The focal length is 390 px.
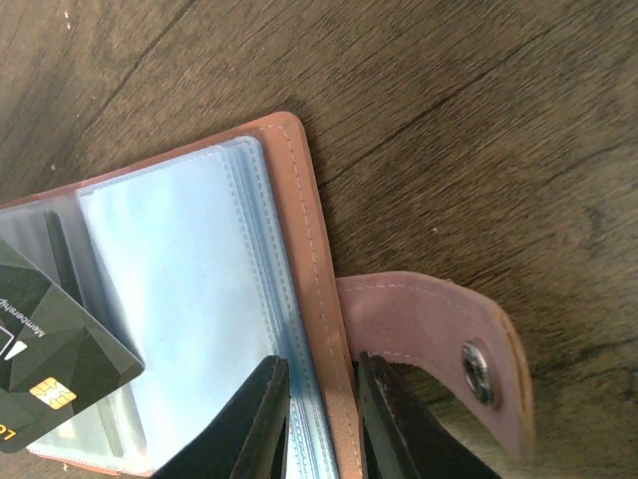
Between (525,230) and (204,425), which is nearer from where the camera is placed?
(525,230)

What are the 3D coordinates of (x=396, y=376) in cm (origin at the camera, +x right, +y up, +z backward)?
(1.6, -2.8, -8.0)

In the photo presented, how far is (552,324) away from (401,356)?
0.03m

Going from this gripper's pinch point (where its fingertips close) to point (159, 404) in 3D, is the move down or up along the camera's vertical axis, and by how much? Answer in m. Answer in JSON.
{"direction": "down", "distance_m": 0.018}

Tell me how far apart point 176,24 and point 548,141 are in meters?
0.10

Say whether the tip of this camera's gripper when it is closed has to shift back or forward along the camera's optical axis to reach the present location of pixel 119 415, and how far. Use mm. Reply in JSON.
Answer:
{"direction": "forward", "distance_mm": 36}

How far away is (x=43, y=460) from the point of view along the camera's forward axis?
17.4 cm

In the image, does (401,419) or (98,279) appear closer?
(401,419)

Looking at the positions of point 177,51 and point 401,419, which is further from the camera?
point 177,51

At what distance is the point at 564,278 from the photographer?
2.97 inches

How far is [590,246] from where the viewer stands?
73 millimetres

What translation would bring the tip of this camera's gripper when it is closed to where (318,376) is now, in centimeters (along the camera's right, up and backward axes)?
(-0.1, 0.0, -0.1)

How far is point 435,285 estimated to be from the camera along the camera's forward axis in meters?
0.08

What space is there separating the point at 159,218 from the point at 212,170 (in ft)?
0.08

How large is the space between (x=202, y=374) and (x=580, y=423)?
0.09m

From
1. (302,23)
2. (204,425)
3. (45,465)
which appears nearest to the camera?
(302,23)

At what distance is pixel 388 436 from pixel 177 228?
0.07m

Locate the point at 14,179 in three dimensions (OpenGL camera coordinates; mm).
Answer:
(-114, 23, -145)

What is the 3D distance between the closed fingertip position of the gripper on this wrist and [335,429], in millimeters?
14

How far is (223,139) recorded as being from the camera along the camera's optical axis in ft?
0.32

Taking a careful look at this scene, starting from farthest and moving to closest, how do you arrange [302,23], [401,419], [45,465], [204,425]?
[45,465]
[204,425]
[302,23]
[401,419]

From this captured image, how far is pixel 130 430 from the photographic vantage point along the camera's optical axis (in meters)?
0.13

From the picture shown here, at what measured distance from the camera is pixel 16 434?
0.12 m

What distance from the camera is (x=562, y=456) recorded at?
8.2 centimetres

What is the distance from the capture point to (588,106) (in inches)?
2.72

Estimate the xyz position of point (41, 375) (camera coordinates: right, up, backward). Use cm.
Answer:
(-8.7, -4.3, -12.1)

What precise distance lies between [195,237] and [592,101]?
0.09m
